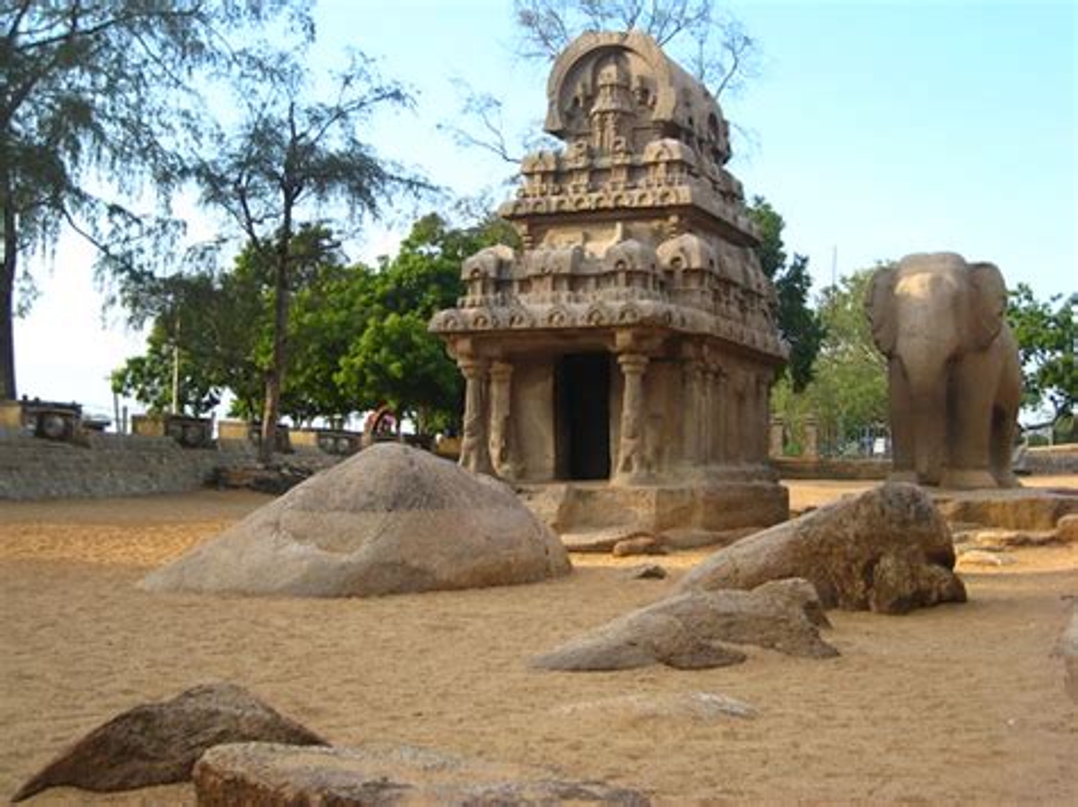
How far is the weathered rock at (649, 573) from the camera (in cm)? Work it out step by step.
Opposite edges: (631, 571), (667, 572)
Physical size ≈ 31.3 cm
Size in pixels = √((667 - 631)² + (572 - 571)²) = 36 px
Focal length ≈ 1330 px
Distance from the camera = focal length · physical size / size in pixels = 1330 · 31.3 / 36 = 1156.4 cm
